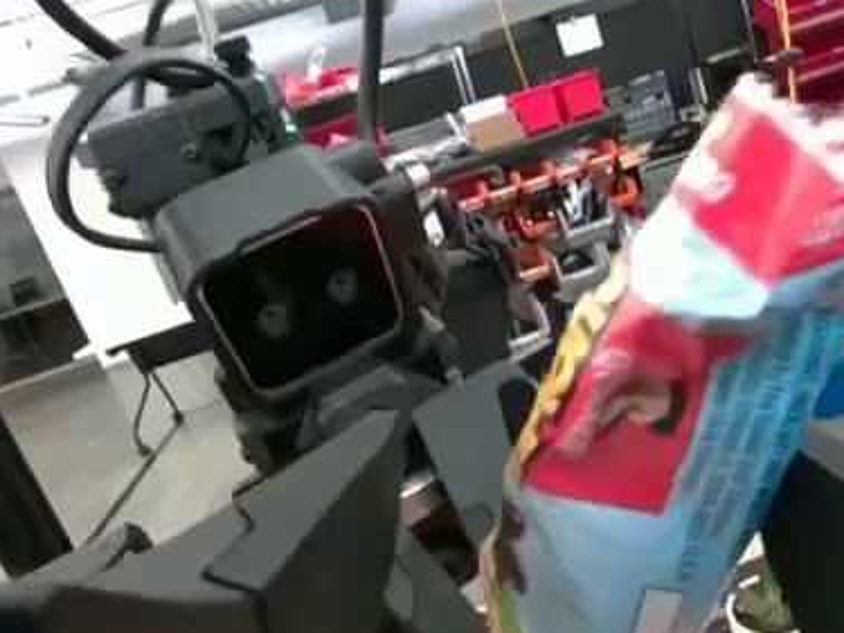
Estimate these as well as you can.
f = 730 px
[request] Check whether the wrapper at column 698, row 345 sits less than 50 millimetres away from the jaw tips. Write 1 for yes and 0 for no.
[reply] 1
